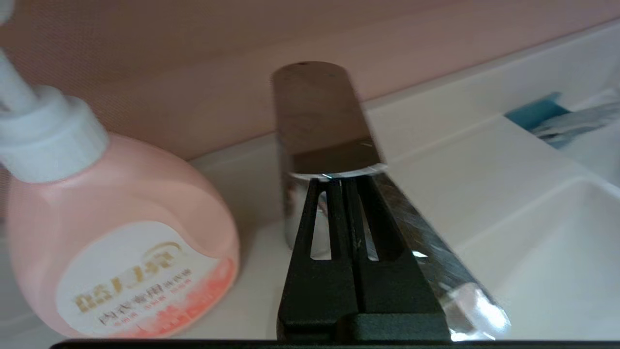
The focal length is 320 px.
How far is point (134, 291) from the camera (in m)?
0.179
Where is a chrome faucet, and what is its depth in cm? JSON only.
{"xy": [319, 116], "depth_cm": 12.9}
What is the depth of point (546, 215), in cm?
31.6
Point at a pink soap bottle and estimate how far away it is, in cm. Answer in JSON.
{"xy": [111, 232], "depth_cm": 14.7}
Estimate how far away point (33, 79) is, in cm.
16.1
